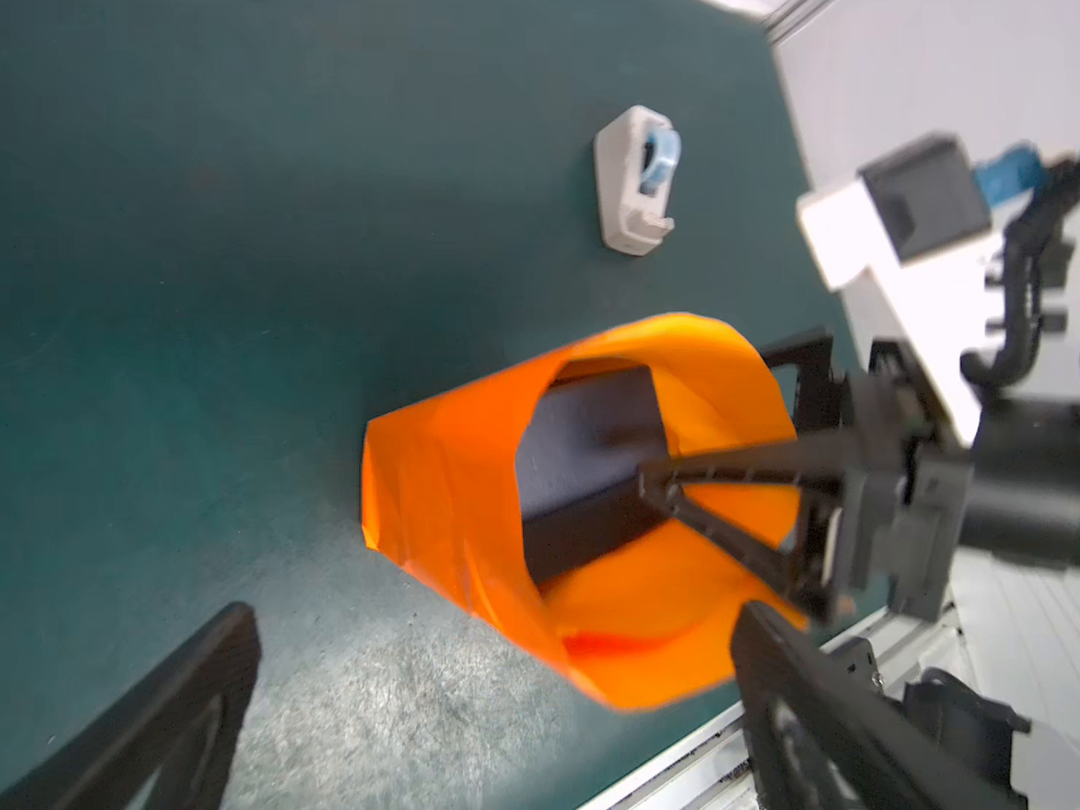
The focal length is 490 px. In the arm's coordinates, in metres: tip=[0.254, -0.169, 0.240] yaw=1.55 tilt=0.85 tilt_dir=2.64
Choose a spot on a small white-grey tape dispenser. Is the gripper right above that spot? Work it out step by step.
Small white-grey tape dispenser: at (633, 185)
Spot straight below the gripper: (317, 544)
Offset right in the picture ≈ 0.237 m
Offset up in the picture ≈ 0.278 m
Picture right, in the arm's axes = (cos(yaw), sin(yaw)) = (cos(1.55), sin(1.55)) = (0.021, 1.000)
Picture up, in the arm's axes = (-sin(yaw), cos(yaw)) = (-1.000, 0.021)
Move = offset right × picture right + offset up × picture up = 0.237 × (0.021, 1.000) + 0.278 × (-1.000, 0.021) = (-0.273, 0.243) m
Target = tip + move = (0.254, -0.169) + (-0.273, 0.243) = (-0.019, 0.074) m
Length of the move = √((-0.273)² + 0.243²) = 0.365 m
Lined up (within 0.02 m)? 0.365 ≥ 0.02, so no
